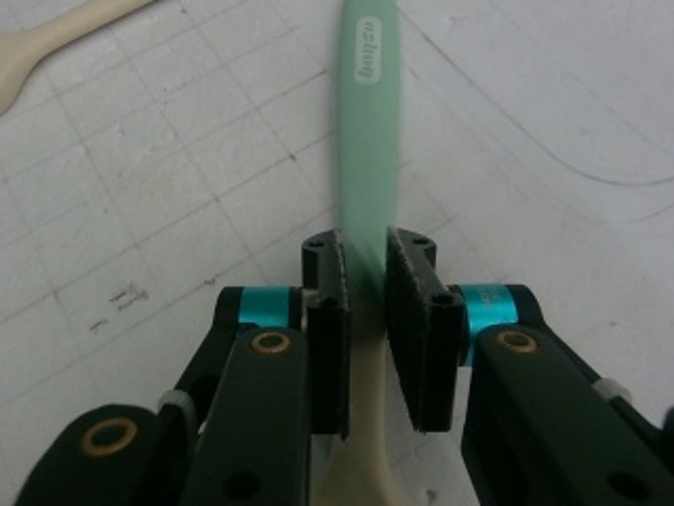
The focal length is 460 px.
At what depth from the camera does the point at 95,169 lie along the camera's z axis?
0.411 ft

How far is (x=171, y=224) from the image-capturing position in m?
0.119

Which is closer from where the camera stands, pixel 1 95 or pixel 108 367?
pixel 108 367

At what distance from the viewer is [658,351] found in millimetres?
106

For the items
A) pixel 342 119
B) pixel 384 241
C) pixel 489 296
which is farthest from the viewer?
pixel 342 119

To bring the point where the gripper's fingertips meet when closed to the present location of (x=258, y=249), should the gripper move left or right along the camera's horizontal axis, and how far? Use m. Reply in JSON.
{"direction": "left", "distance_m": 0.025}

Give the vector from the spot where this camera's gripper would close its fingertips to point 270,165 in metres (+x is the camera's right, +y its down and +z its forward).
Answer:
(-0.023, -0.030, 0.012)

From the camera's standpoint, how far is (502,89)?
13.2cm

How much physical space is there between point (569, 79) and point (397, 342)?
0.099 metres

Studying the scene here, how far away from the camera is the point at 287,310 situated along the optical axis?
0.074m

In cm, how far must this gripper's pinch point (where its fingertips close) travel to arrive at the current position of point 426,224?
2.3

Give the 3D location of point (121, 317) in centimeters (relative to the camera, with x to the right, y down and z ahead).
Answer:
(-5.3, 1.6, 11.0)

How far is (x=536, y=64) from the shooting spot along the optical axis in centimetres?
13.5

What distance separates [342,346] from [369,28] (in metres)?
0.099

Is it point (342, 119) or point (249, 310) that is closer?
point (249, 310)

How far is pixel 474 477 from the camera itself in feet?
0.233

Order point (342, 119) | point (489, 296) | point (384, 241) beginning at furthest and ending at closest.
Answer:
point (342, 119) > point (384, 241) > point (489, 296)

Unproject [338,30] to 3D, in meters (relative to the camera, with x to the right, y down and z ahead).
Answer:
(0.000, -0.069, 0.141)

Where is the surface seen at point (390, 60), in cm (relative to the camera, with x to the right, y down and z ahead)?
(1.5, -5.3, 12.6)

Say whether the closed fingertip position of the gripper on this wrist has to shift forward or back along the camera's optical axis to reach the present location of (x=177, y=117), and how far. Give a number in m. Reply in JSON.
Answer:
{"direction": "forward", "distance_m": 0.018}

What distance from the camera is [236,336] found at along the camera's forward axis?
74mm

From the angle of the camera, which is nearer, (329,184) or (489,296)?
(489,296)

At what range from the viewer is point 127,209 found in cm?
12.1

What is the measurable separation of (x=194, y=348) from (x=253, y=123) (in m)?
0.064

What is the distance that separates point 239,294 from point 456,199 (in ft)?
0.222

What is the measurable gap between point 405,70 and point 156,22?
81mm

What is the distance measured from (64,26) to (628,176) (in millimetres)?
168
